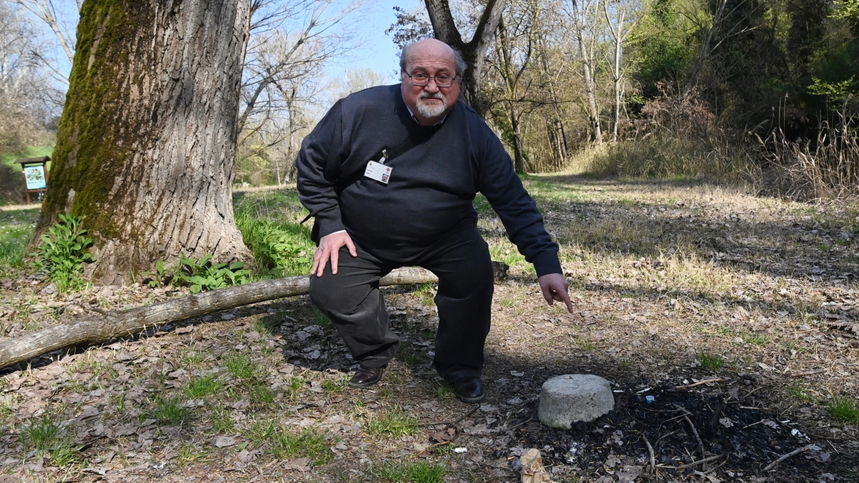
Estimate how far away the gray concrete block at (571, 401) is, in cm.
295.3
